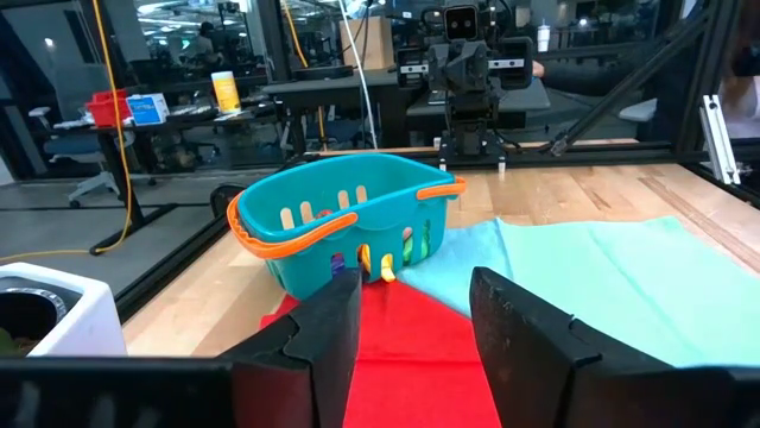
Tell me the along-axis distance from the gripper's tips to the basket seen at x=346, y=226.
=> 21.8 centimetres
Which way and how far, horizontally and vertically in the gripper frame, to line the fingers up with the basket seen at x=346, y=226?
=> 4.4 centimetres left, 6.7 centimetres down
